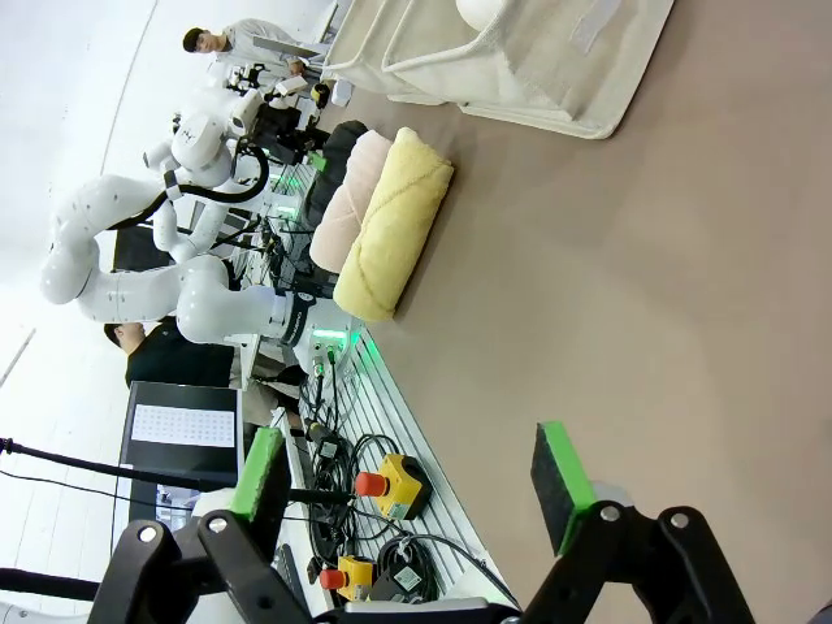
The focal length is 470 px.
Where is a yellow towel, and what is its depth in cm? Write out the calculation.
Location: (411, 189)
Edges: (359, 318), (428, 146)
Span in pixels = √((428 - 359)² + (318 - 146)²) = 185 px
Physical span ≈ 21.6 cm
Depth = focal length · physical span / span in pixels = 470 · 21.6 / 185 = 54.9 cm
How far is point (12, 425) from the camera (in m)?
2.15
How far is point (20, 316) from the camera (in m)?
2.97
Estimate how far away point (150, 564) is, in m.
0.08
